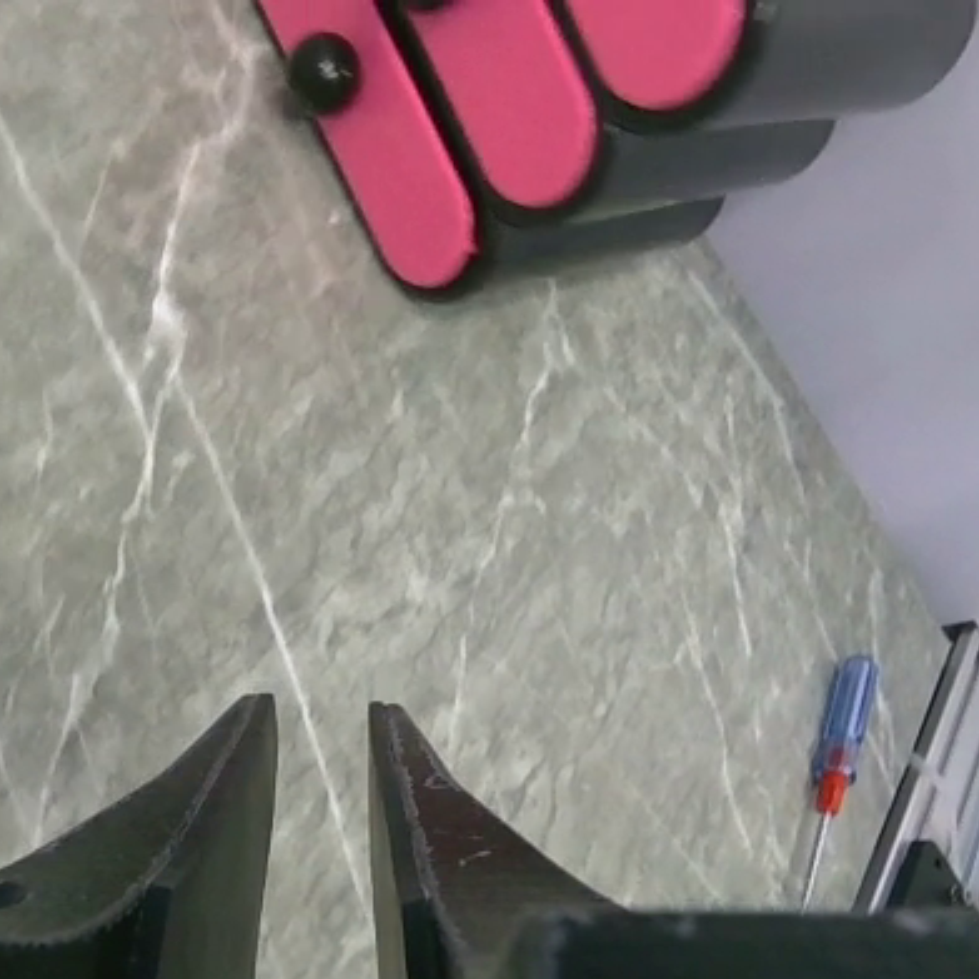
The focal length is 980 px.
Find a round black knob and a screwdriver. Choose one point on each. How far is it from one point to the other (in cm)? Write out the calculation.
Round black knob: at (321, 73), depth: about 37.7 cm
Screwdriver: at (850, 707), depth: about 53.2 cm
Gap across the image: about 38.5 cm
Depth gap = 53.2 - 37.7 = 15.5 cm
Distance = sqrt(gap across the image^2 + depth gap^2) = sqrt(38.5^2 + 15.5^2) = 41.5 cm
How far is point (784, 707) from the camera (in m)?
0.52
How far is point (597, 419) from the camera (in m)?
0.48
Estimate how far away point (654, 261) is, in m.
0.55
